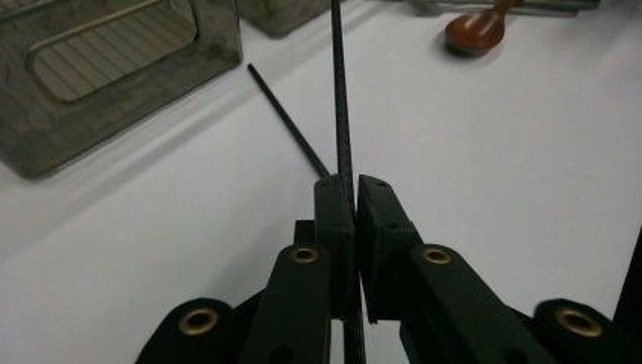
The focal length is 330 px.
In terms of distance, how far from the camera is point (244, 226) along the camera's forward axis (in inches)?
6.73

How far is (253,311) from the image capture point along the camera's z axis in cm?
6.5

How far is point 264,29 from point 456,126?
16.2 cm

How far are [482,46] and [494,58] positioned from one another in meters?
0.023

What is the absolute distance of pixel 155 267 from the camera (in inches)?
6.16

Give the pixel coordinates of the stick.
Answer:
(342, 97)

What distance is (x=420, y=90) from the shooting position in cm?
23.7

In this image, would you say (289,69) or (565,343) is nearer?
(565,343)

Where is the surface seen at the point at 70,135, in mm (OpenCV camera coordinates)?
(-132, -25, 171)

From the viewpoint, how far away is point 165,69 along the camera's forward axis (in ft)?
0.627

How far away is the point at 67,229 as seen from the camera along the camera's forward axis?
0.537 feet

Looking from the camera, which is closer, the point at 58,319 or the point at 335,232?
the point at 335,232

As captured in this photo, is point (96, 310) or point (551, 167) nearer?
point (96, 310)

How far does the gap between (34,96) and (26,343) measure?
10.7cm

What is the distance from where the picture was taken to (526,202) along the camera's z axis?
191 mm

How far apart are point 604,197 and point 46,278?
30.3 cm

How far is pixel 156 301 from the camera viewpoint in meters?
0.149

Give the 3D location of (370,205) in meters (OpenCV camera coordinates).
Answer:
(0.013, 0.006, 0.089)
